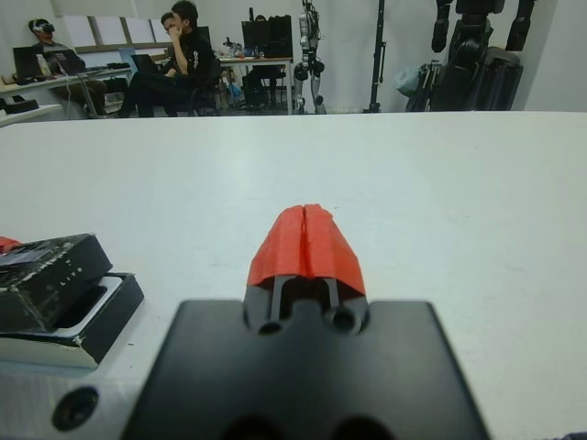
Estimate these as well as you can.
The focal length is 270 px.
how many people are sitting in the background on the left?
There are two people sitting there.
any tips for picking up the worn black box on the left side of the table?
Grip its sides gently, keep it level.
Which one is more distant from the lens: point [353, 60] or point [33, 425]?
Point [353, 60] is the farther one.
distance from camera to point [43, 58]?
The depth is 2147 mm.
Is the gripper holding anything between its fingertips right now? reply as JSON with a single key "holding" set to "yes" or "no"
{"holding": "no"}
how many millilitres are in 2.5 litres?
There are 2500 millilitres in 2.5 litres.
